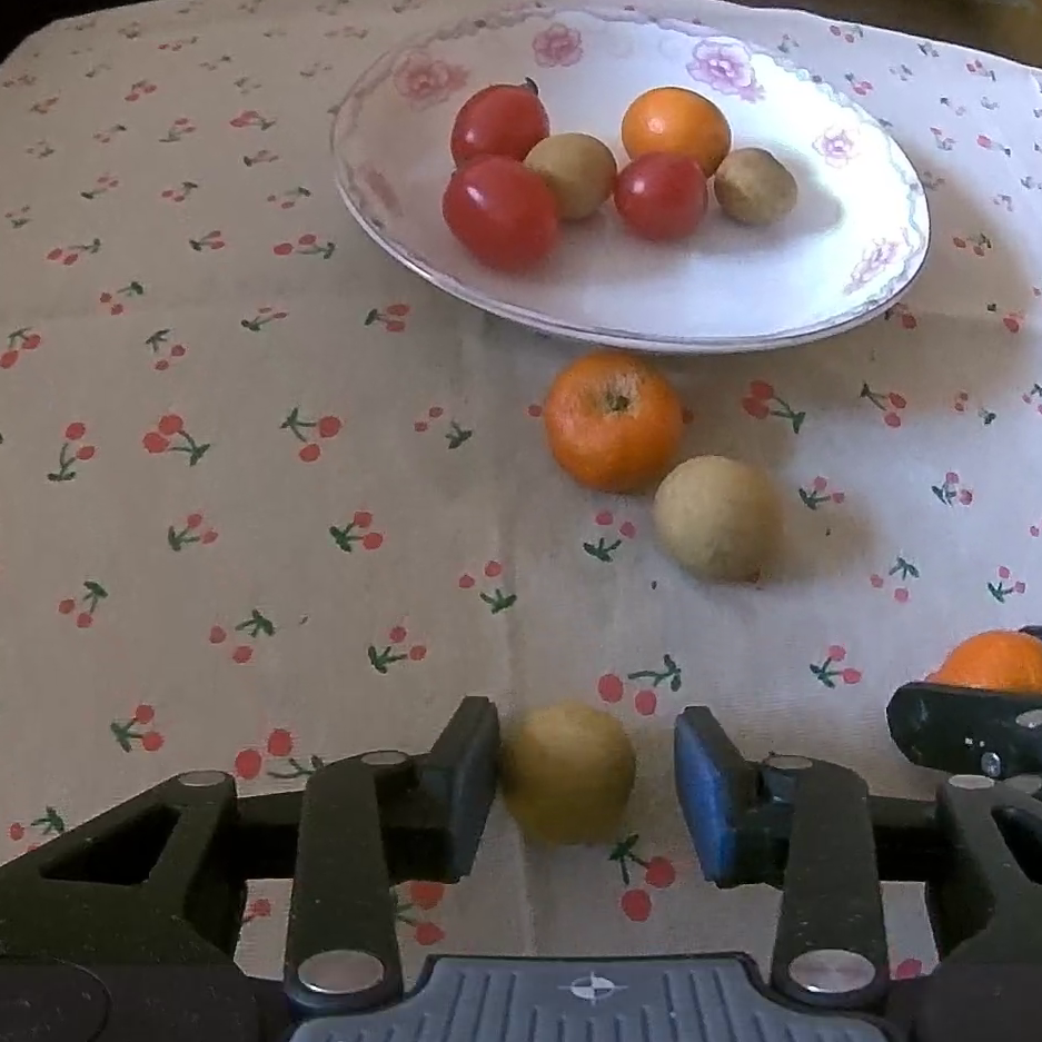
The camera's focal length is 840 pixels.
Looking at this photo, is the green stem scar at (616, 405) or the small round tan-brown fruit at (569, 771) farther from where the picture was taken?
The green stem scar lies farther out.
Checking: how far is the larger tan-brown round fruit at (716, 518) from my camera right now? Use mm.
I'd say 181 mm.
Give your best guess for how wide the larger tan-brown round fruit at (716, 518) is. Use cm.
Just about 3.0 cm.
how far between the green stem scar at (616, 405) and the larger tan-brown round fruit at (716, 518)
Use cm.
Somewhere around 3.6 cm.
